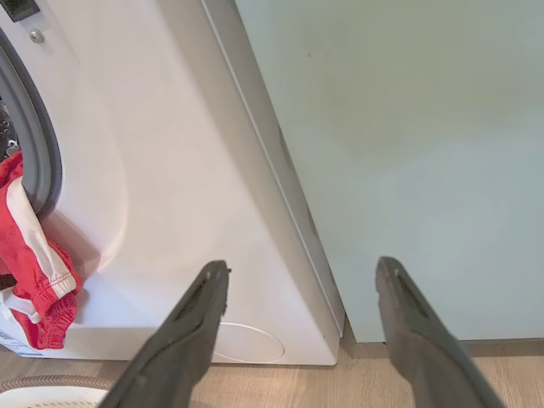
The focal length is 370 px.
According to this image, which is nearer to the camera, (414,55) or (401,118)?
(414,55)

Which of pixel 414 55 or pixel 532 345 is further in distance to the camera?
pixel 532 345

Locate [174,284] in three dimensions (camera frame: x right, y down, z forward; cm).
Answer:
(-10.0, 8.5, 38.5)

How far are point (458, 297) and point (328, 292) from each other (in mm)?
122

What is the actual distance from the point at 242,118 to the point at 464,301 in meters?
0.262

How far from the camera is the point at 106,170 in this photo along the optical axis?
0.314 metres

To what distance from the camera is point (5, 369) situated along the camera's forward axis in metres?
0.720

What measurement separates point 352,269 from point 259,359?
0.239 m

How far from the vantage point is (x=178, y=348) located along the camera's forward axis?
7.2 cm

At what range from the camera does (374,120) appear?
22.0cm

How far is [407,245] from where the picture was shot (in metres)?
0.287

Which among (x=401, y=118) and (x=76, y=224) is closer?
(x=401, y=118)

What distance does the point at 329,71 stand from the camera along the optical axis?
0.205 meters

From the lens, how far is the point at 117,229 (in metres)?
0.350

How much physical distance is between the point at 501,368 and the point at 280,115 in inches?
16.52

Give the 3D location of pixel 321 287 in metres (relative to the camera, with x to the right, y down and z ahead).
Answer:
(0.051, 0.084, 0.356)

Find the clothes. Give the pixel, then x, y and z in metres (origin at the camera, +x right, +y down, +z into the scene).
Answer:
(8, 240), at (-0.249, 0.035, 0.356)

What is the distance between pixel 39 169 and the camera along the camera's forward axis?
1.089ft
